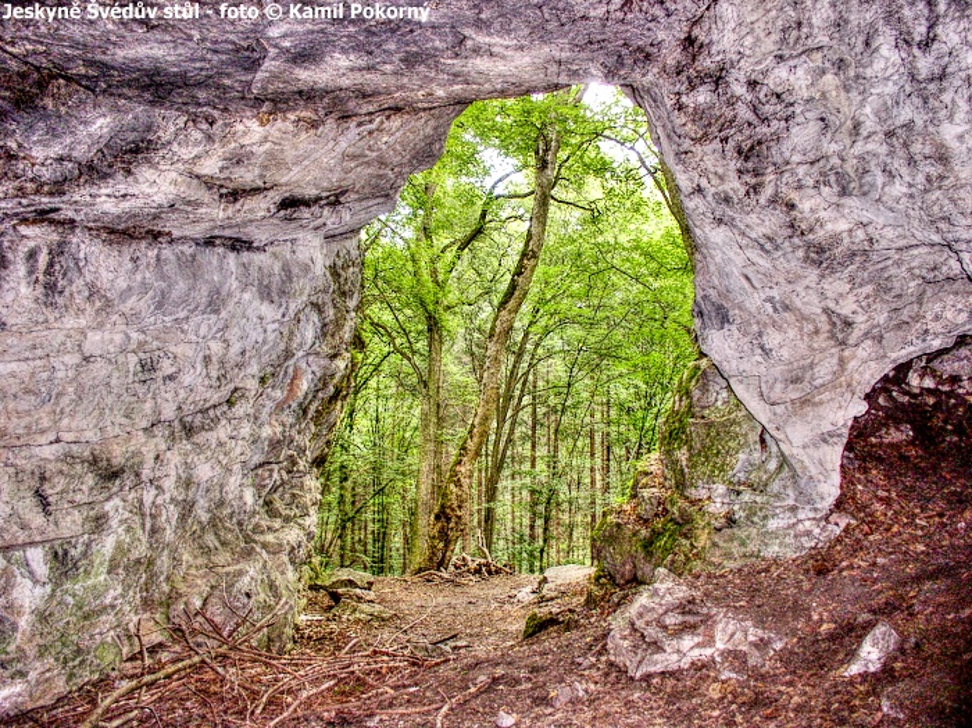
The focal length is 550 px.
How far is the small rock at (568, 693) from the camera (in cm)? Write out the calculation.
Edge pixels: (549, 700), (585, 689)
Real span ~ 25.3 cm
Span in pixels = sqrt((585 - 549)**2 + (700 - 689)**2) = 38 px
Distance from the camera = focal length * real span / span in pixels = 550 * 25.3 / 38 = 366.2 cm
